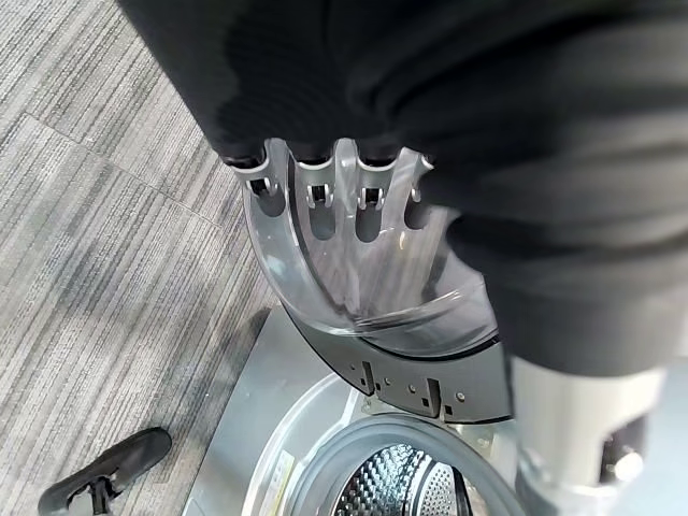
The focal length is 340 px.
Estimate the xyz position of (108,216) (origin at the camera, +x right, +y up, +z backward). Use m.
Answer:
(-0.362, 0.094, -0.502)

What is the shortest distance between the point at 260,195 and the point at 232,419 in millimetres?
520

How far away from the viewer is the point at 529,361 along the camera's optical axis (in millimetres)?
61

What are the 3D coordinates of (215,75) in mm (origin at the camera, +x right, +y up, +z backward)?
(-25, 38, -62)

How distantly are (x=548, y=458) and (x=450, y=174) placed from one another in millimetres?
61

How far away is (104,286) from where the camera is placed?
1.651ft

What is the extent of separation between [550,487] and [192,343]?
61.1 centimetres

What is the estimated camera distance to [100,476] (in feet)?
1.58

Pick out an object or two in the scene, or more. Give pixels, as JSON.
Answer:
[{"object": "door glass", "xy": [366, 290]}]

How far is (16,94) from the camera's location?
430 millimetres

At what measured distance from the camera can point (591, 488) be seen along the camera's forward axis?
0.07 metres

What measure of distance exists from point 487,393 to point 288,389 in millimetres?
315

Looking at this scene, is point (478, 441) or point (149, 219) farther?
point (149, 219)

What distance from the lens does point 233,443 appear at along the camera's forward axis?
536mm

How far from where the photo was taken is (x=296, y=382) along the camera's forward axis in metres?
0.50

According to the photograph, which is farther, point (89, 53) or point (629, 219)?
point (89, 53)

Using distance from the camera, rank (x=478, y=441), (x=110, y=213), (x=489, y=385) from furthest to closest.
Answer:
(x=110, y=213), (x=478, y=441), (x=489, y=385)

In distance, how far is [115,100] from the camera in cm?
50.2
